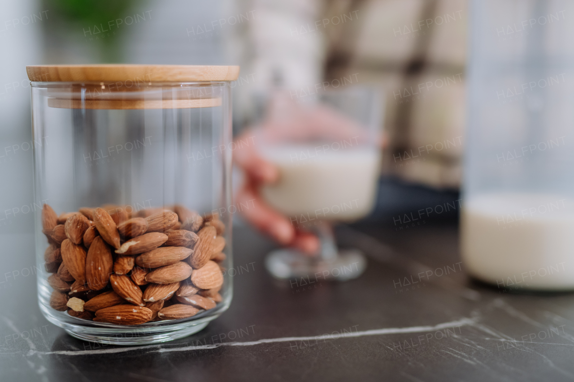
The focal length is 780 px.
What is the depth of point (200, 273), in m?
0.371
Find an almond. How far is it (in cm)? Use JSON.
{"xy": [124, 315], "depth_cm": 35.6}
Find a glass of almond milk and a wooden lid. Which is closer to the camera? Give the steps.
Glass of almond milk: at (326, 179), depth ≈ 55.9 cm
Wooden lid: at (131, 72), depth ≈ 34.5 cm
Depths: 34.5 < 55.9
Closer: wooden lid
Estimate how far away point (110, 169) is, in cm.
37.0
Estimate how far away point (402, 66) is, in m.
0.722
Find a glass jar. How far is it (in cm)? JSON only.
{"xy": [132, 198], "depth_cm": 37.1}
